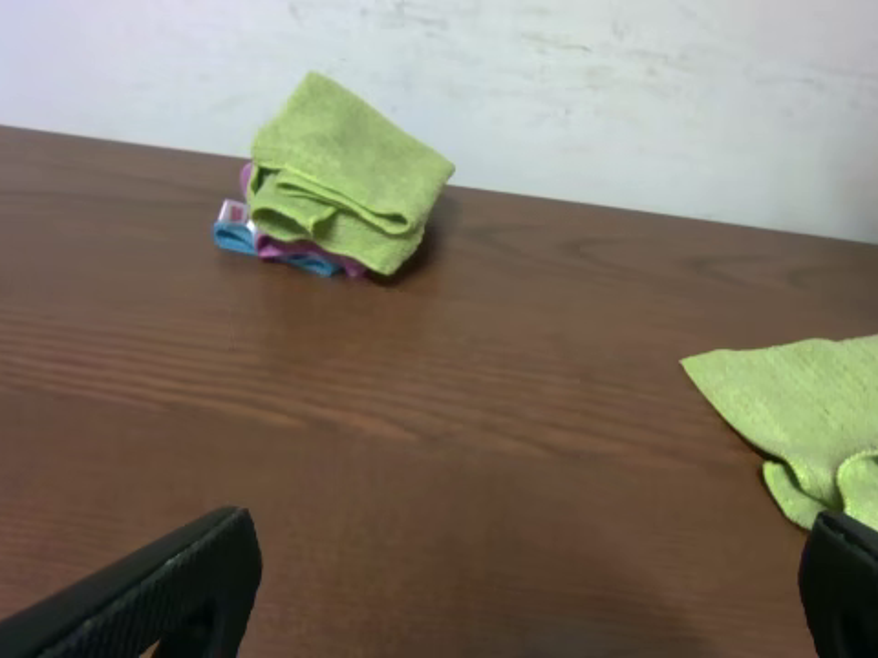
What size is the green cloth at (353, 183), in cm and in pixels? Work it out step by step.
Actual size ≈ 13.0 cm
Edge pixels: (256, 135), (424, 219)
Size in the image = sqrt((424 - 256)^2 + (219 - 135)^2) = 188 px
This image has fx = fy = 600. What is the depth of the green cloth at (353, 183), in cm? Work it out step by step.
Depth = focal length * actual size / size in the image = 600 * 13.0 / 188 = 41.5 cm
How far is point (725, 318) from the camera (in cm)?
46.8
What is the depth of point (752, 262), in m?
0.55
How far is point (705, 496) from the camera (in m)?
0.32
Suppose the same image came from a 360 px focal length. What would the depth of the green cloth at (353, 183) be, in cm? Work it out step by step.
Depth = focal length * actual size / size in the image = 360 * 13.0 / 188 = 24.9 cm
